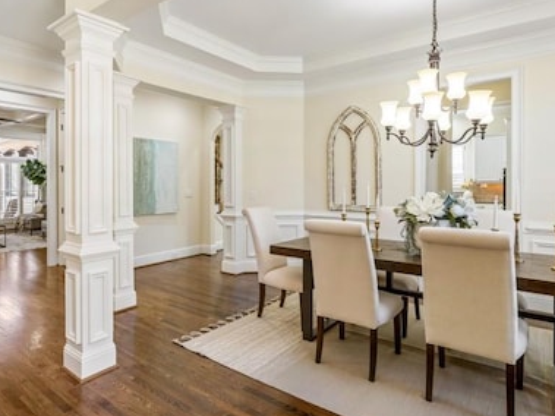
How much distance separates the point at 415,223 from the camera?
9.70ft

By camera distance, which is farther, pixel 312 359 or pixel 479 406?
pixel 312 359

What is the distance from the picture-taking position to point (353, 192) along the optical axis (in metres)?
5.02

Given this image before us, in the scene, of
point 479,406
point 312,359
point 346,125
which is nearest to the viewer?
point 479,406

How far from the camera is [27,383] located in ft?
7.01

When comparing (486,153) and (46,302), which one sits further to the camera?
(486,153)

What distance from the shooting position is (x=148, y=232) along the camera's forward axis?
17.9 ft

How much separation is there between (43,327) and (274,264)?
214 centimetres

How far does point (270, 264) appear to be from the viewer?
3541mm

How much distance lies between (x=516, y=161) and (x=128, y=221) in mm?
3991

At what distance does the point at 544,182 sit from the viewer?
4.04m

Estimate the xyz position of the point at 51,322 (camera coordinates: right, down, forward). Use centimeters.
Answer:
(-203, 103, 306)

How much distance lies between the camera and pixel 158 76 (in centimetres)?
387

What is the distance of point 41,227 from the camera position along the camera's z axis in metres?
8.08

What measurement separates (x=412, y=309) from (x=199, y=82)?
347 centimetres

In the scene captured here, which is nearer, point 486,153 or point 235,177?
point 235,177

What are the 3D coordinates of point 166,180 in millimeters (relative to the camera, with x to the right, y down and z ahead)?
(-1819, -444, 5664)

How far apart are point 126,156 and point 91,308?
1.86 metres

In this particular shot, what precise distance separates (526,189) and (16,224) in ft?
31.5

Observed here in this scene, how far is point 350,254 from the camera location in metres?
2.50

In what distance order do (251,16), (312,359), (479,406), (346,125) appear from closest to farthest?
(479,406), (312,359), (251,16), (346,125)

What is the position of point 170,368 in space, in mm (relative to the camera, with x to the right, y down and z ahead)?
(-745, 1083, 2473)

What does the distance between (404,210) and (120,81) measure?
113 inches
